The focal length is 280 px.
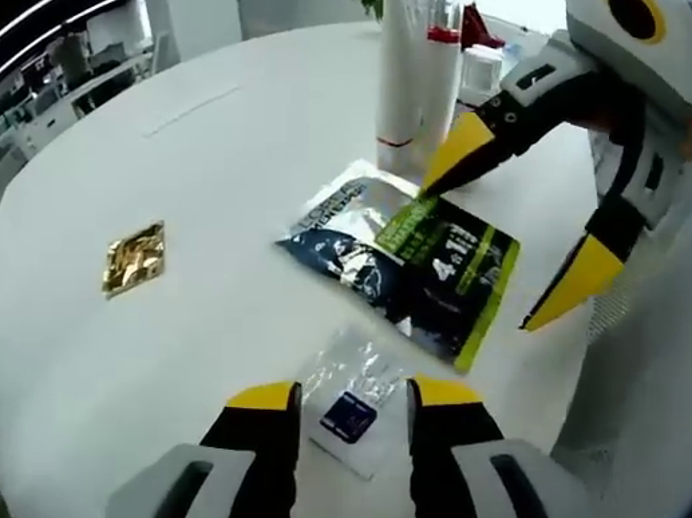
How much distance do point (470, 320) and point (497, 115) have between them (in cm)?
11.8

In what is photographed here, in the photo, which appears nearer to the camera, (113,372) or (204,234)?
(113,372)

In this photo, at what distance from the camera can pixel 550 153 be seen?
0.30 m

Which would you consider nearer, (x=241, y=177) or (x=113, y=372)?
(x=113, y=372)

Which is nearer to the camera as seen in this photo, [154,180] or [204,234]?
[204,234]

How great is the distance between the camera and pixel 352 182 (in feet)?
0.77

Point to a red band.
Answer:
(443,35)

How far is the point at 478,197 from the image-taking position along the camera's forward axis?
0.23 metres

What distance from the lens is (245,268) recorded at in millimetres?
187

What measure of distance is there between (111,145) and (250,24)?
3452 mm

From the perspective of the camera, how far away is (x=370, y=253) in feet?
0.62

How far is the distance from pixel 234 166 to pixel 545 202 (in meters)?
0.32

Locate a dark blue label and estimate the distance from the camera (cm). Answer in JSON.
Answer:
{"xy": [351, 410], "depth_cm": 13.3}

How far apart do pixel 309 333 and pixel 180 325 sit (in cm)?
8.7

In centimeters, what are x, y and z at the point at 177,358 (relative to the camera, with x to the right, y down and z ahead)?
(-10.4, 6.3, 14.6)

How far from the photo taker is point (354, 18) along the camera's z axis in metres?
1.97

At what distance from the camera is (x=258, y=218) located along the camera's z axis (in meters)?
0.21

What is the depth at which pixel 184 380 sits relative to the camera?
0.452 ft

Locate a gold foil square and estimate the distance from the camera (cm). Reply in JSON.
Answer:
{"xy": [134, 260], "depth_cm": 19.0}

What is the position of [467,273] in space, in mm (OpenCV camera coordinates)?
(83, 10, 180)
